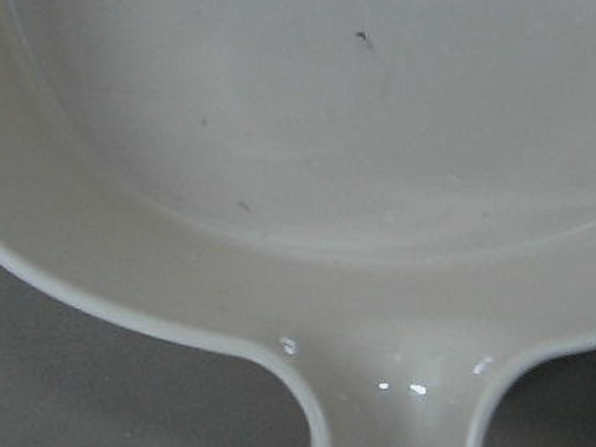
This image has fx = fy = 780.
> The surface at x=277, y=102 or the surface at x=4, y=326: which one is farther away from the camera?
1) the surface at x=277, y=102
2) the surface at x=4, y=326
2)
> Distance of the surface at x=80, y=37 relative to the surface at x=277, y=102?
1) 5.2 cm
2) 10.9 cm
1)
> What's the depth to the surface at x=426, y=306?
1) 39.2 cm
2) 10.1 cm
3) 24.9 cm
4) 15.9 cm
4)
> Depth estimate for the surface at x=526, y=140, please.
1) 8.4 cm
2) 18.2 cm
2)
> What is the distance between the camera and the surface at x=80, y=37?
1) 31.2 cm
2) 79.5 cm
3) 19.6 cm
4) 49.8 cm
3)
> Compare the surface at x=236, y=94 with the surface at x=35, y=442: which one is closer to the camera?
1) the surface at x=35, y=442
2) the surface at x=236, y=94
2)
